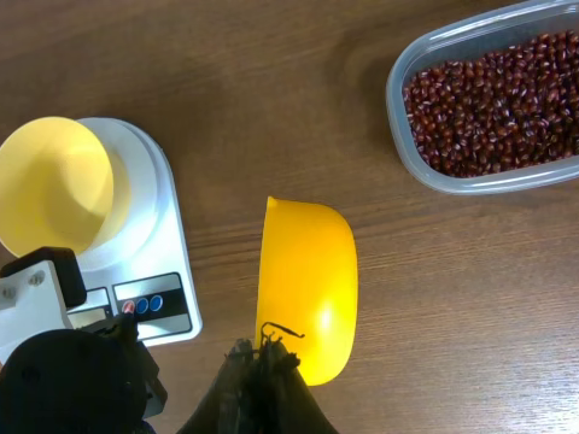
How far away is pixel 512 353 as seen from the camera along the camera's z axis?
0.32 m

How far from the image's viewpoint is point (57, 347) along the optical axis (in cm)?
15.5

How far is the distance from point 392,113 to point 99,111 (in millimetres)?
295

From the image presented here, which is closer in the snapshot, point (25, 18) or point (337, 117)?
point (337, 117)

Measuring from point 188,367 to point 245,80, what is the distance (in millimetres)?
277

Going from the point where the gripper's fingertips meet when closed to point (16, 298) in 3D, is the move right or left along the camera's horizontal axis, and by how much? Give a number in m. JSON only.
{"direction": "left", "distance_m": 0.163}

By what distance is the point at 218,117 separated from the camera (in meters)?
0.38

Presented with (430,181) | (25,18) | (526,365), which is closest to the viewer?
(430,181)

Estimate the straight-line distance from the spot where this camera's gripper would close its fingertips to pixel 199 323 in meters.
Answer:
0.27

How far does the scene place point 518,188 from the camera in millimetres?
271

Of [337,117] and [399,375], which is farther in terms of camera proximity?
[337,117]

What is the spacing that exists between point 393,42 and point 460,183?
0.16 meters

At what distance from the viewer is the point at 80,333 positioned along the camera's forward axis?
16.9 cm

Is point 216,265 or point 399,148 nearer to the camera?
point 399,148

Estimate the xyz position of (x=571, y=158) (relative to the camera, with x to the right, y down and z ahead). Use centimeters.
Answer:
(18.1, -3.8, 26.3)

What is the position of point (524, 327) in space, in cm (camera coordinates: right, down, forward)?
(18.7, 8.8, 32.4)

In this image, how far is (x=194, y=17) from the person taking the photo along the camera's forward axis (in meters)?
0.39

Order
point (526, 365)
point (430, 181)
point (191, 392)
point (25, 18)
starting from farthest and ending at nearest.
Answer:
point (25, 18), point (191, 392), point (526, 365), point (430, 181)

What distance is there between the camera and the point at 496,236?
33.2 cm

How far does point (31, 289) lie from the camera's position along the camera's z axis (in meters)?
0.23

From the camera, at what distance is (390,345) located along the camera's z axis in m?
0.34

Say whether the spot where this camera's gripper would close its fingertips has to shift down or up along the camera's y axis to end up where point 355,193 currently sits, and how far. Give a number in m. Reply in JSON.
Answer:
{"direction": "up", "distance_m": 0.055}

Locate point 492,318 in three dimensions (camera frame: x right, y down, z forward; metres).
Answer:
(0.164, 0.083, 0.328)

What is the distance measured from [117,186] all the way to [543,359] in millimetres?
363

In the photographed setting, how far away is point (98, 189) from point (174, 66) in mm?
146

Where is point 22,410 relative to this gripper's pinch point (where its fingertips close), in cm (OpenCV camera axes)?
(-8.6, 3.2, 3.3)

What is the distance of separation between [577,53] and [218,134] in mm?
288
